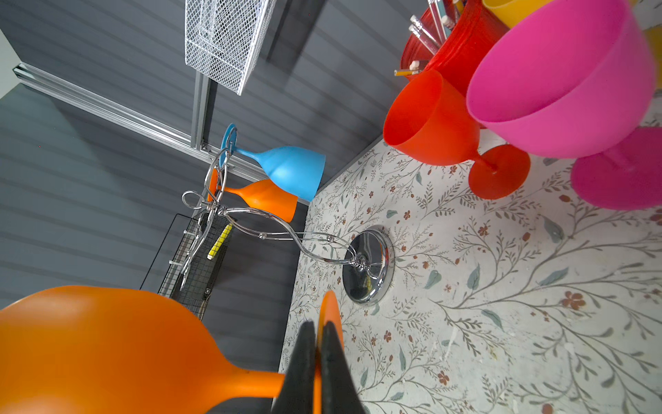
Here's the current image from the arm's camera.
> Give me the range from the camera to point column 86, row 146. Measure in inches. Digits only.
27.0
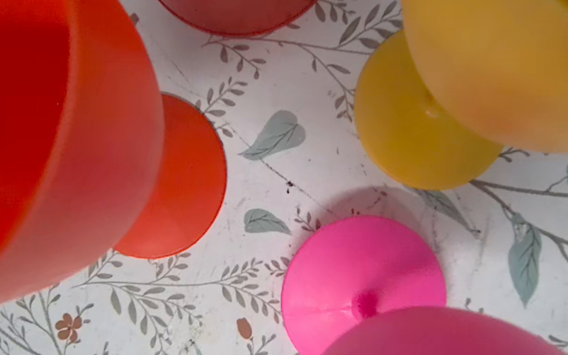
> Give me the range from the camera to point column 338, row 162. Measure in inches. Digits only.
9.1
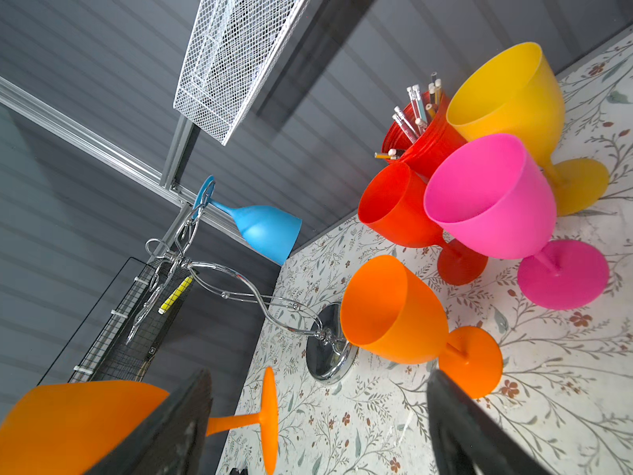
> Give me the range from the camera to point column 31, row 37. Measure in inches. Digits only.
22.9
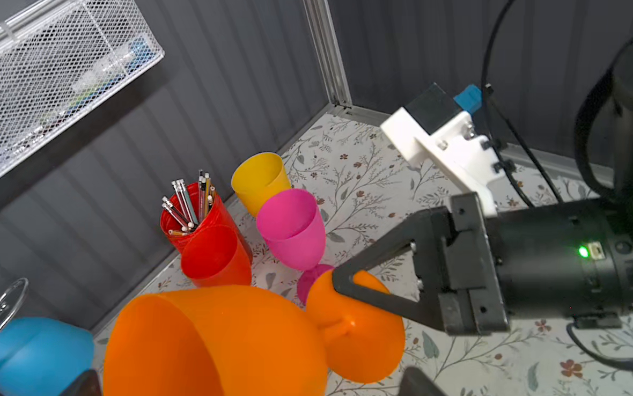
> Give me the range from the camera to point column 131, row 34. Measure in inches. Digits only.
17.1
